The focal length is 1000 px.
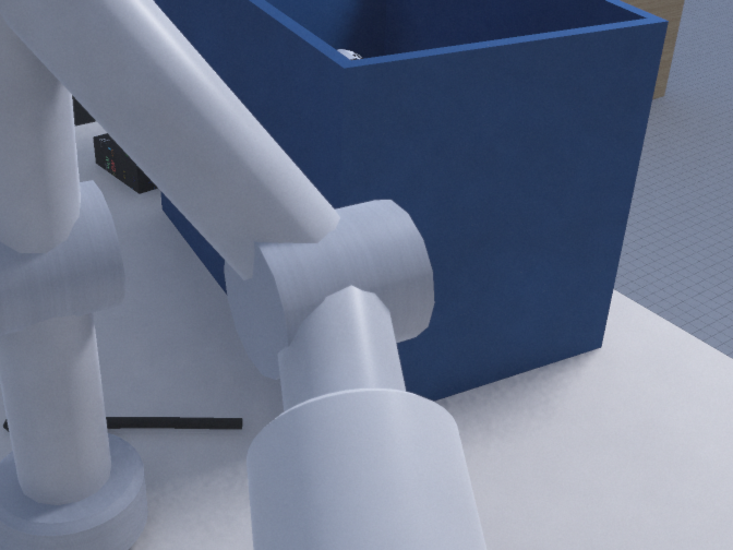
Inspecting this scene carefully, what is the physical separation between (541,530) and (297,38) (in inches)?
11.07

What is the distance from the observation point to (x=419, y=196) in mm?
521

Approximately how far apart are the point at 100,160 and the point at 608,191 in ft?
1.490

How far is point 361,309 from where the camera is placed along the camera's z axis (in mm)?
354

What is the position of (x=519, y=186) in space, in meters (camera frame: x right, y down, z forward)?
(0.085, -0.049, 0.552)

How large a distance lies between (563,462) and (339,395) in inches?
11.36

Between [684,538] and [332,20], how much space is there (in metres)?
0.466

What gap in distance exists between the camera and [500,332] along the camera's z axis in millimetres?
604

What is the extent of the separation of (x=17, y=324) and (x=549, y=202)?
30.0 cm

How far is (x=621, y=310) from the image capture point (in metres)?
0.701

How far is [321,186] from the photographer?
513 mm

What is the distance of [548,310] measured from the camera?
61.6cm

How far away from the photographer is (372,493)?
28.9 cm

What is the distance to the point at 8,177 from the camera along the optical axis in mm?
377

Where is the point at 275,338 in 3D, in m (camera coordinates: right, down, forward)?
(-0.033, 0.023, 0.360)

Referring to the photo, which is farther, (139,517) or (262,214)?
(139,517)

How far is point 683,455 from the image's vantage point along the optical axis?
57.4cm

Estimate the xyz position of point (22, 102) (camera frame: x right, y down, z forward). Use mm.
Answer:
(-124, -62, 361)

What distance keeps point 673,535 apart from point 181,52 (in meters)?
0.355
